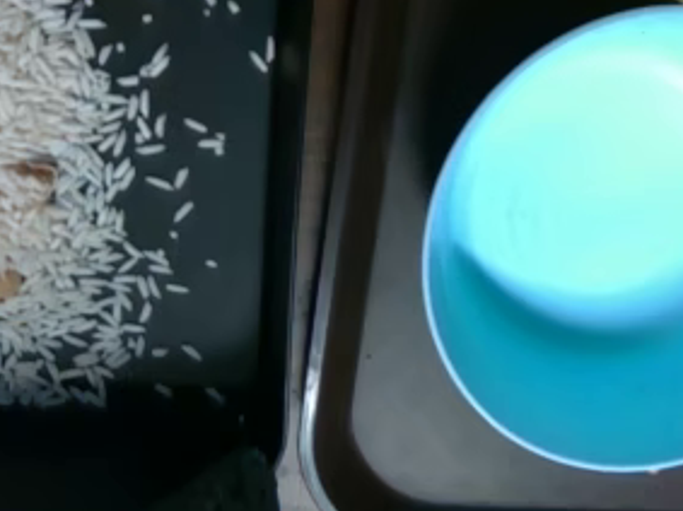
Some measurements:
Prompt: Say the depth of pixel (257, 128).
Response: 218 millimetres

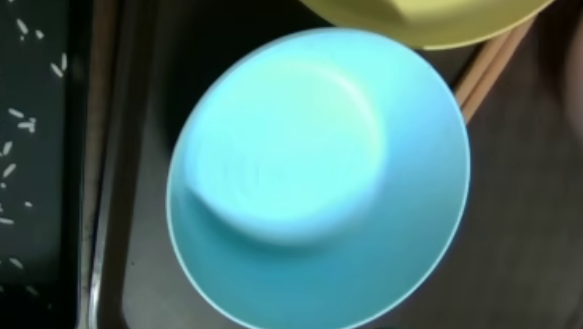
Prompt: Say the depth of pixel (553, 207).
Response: 298 millimetres

